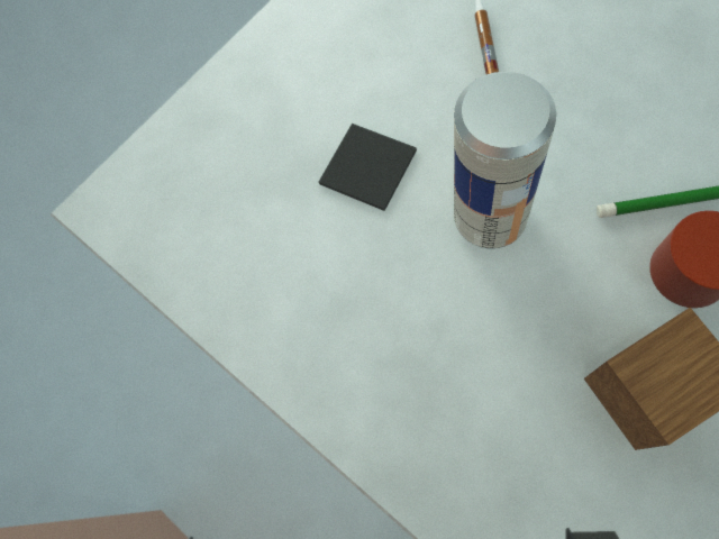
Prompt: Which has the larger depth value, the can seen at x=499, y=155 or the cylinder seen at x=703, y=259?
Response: cylinder

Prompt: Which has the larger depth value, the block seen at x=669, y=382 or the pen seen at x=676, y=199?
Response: pen

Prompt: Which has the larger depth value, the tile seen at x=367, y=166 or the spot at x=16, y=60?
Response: spot at x=16, y=60

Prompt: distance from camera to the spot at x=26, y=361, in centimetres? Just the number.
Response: 123.0

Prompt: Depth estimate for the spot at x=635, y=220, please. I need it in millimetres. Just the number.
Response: 409

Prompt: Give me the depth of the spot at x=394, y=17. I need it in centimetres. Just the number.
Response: 49.8

